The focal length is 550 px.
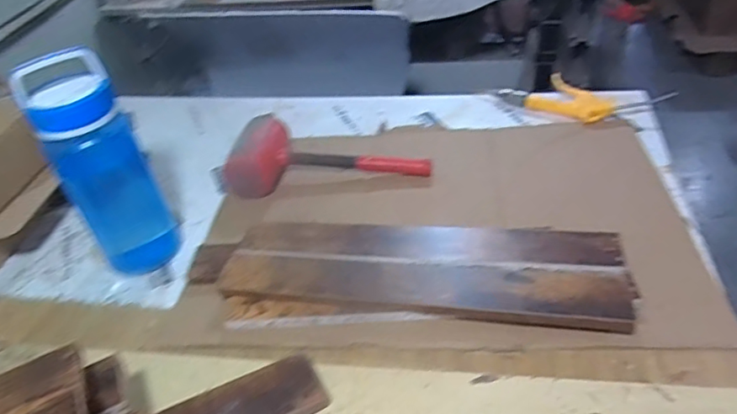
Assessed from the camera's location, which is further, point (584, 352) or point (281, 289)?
point (281, 289)

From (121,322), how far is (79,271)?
14.0 centimetres

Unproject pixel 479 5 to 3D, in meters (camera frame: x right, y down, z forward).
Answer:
(0.285, -0.520, 1.406)

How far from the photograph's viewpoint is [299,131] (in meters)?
0.99

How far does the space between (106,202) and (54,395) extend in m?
0.29

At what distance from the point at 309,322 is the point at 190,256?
0.739 ft

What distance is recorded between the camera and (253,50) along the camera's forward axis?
5.344 feet

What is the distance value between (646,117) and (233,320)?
713 mm

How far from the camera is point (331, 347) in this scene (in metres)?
0.61

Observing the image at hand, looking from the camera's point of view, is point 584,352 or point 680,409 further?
point 584,352

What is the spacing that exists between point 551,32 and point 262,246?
1324 millimetres

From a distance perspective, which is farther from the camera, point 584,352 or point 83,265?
point 83,265

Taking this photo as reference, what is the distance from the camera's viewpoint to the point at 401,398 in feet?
1.76

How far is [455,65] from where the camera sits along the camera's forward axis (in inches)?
73.48

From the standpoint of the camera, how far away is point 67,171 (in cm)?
63.8

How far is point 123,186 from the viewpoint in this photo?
68.7 centimetres

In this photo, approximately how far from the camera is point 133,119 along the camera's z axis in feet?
3.61

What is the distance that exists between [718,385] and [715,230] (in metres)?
1.50

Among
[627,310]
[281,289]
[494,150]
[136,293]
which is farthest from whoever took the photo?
[494,150]

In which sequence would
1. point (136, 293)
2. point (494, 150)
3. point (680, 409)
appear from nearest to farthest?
point (680, 409) → point (136, 293) → point (494, 150)

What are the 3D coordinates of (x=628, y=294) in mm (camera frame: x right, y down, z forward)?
(276, 94, 580)

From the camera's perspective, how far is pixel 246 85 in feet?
5.69

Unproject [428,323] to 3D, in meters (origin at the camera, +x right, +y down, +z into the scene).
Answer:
(0.066, 0.128, 0.598)
